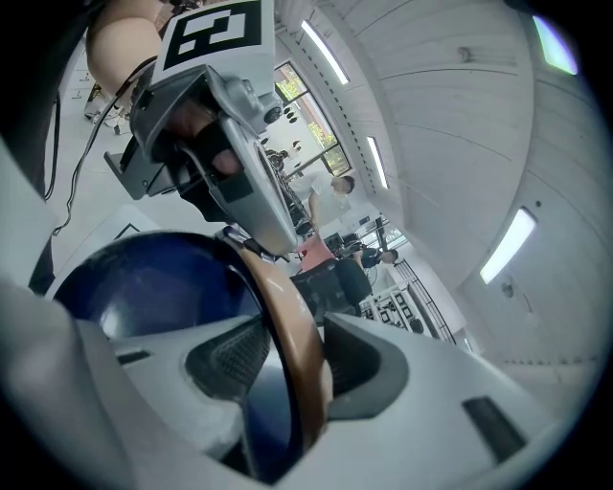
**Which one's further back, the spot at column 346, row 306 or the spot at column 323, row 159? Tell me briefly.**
The spot at column 323, row 159 is farther.

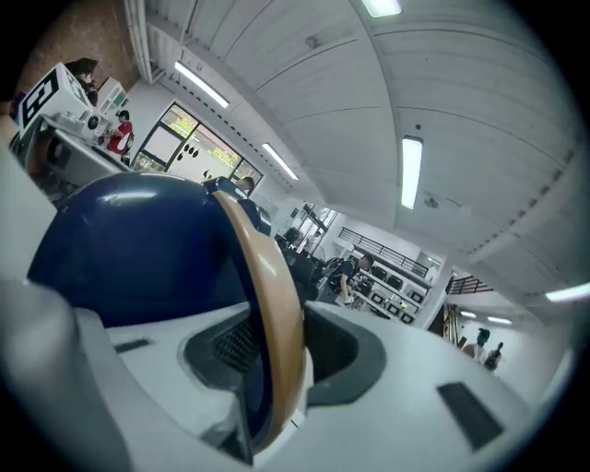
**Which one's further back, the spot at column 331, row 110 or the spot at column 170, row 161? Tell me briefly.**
The spot at column 170, row 161 is farther.

